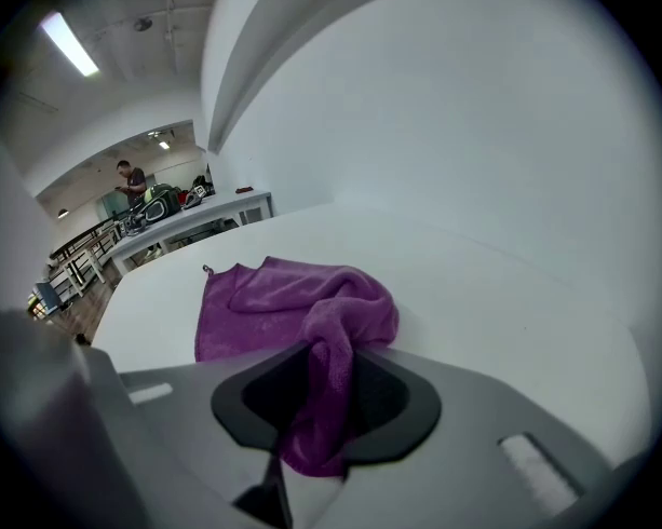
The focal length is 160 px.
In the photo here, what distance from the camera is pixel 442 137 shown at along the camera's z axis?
0.194m

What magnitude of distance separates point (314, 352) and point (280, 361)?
0.084ft

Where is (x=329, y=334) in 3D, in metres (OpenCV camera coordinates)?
(-0.001, 0.043, 0.097)

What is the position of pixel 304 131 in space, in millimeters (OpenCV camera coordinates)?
(-88, -438, 441)

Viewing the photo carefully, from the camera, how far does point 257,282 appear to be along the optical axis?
0.157m

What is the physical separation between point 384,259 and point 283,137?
66.1 centimetres

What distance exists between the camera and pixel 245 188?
108.3cm

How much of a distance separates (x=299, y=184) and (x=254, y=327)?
1.911ft

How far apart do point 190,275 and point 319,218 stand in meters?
0.270

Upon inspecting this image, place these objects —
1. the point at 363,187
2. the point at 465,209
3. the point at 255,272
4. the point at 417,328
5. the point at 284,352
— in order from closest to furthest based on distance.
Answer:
the point at 284,352 → the point at 417,328 → the point at 255,272 → the point at 465,209 → the point at 363,187

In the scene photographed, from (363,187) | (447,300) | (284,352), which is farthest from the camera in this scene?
(363,187)

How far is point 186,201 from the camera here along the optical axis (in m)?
0.959

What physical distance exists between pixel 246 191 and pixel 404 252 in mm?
1215

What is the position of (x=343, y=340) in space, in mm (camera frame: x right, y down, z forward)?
(8, 47, 95)

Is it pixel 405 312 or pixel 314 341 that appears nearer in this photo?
pixel 314 341

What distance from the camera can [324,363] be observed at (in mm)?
91

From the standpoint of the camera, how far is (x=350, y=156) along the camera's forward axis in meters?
0.358

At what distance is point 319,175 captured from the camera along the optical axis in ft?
1.570

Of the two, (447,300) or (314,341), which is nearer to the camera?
(314,341)

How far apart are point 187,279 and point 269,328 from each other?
168mm

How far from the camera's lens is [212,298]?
0.497 ft

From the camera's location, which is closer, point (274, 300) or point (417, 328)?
point (417, 328)

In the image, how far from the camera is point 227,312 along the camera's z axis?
142mm
